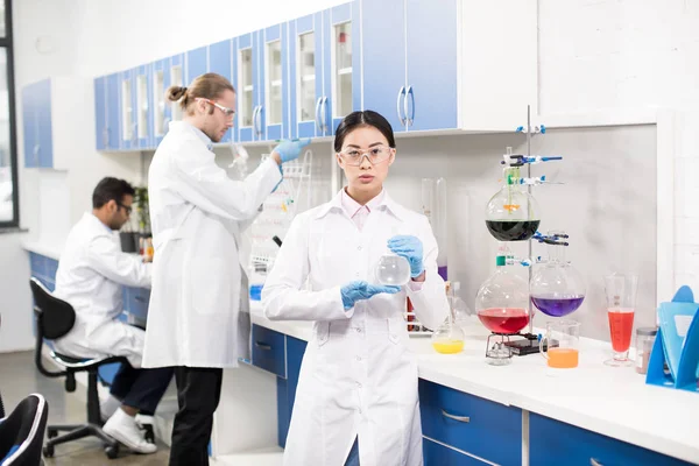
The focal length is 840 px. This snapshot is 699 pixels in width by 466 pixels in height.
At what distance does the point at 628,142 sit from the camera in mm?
2516

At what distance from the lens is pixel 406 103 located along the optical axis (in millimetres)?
2773

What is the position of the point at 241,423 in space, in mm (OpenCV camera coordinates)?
(-459, 812, 3566)

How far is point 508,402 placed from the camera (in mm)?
2082

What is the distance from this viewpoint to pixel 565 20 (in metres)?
2.71

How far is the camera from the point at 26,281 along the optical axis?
257 inches

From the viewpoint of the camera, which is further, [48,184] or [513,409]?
[48,184]

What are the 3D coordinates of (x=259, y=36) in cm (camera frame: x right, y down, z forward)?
(-39, -85, 363)

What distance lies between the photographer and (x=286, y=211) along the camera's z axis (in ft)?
12.8

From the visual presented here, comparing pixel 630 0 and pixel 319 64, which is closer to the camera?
pixel 630 0

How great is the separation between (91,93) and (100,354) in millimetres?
2462

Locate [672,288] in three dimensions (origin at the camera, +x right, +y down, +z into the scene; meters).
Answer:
(0.94, 0.16, 2.42)

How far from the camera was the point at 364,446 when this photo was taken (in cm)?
222

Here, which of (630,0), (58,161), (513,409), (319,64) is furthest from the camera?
(58,161)

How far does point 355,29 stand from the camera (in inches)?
118

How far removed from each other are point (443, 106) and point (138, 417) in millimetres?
2398

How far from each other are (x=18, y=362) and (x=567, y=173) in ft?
15.5

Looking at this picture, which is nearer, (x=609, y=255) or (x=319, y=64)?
(x=609, y=255)

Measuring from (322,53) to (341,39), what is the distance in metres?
0.11

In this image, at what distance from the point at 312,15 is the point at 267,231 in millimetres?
1147

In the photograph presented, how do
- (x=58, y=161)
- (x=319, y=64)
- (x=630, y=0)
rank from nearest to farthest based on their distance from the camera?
(x=630, y=0), (x=319, y=64), (x=58, y=161)

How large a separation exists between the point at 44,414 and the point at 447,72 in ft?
5.14

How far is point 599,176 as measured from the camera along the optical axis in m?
2.61
